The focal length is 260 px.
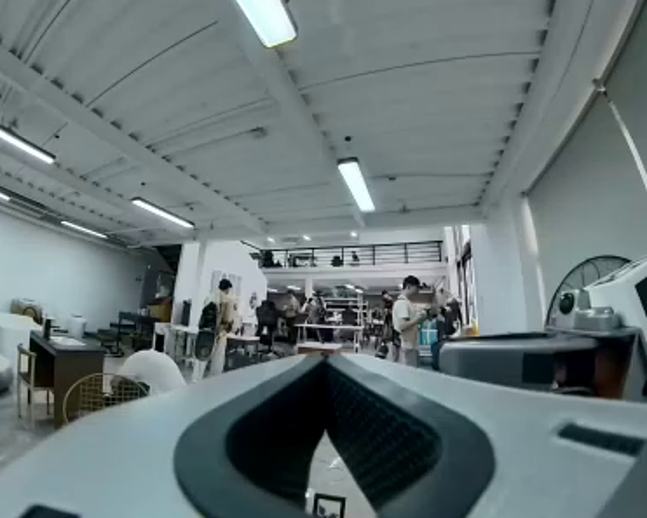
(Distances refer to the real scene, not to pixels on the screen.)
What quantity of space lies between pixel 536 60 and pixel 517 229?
6.053ft

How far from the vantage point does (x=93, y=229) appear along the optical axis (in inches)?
169.05

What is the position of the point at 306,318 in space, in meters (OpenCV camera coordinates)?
(-0.324, 1.113, 4.897)

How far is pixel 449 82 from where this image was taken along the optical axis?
1604 mm

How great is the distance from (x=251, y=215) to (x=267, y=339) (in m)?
2.369

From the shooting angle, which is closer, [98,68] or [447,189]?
[98,68]

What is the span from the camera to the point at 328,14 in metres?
1.155

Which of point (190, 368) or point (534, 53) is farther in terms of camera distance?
point (190, 368)

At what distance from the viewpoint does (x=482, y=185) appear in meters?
3.155

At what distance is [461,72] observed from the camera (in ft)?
4.885

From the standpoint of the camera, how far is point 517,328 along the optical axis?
8.707 ft

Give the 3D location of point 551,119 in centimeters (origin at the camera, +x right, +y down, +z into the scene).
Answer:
(180.7, -103.2, 147.9)

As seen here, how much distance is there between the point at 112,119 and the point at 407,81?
2.760 meters

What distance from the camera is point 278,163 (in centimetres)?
283.2

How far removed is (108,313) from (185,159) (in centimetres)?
434.8

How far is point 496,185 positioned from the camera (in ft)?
9.362

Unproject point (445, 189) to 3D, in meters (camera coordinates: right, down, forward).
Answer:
(1.673, -0.924, 3.296)

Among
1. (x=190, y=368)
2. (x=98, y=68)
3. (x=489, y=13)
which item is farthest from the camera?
(x=190, y=368)

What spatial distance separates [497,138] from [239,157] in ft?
9.127

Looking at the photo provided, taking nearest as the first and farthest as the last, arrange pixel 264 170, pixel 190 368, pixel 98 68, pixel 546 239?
pixel 98 68 → pixel 546 239 → pixel 264 170 → pixel 190 368

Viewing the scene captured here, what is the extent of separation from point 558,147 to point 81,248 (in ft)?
24.220

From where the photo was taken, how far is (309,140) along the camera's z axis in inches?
83.17
